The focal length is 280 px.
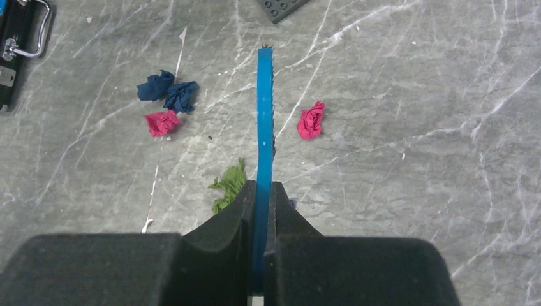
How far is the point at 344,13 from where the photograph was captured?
1.275 feet

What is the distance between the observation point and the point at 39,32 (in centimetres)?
46.4

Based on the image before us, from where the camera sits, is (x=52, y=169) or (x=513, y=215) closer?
(x=513, y=215)

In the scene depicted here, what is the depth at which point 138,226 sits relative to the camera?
0.41 metres

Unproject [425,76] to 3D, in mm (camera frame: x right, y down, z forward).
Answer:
(197, -98, 361)

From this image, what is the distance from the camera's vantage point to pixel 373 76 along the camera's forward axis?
0.37 metres

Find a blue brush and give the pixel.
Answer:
[264, 102]

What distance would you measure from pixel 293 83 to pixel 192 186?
0.20 metres

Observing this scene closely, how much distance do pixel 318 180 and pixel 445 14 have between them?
279mm

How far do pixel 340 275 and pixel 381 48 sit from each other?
0.40m

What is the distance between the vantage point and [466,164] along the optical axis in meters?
0.34

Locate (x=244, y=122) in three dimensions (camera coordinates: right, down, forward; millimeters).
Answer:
(-44, -42, 396)

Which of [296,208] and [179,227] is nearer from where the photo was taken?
[296,208]

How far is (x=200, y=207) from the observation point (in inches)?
15.44

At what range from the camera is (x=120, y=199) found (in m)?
0.41

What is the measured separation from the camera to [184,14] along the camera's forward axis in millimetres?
431

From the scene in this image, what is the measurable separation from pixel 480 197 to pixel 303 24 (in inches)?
12.77

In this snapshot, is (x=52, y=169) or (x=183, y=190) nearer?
(x=183, y=190)
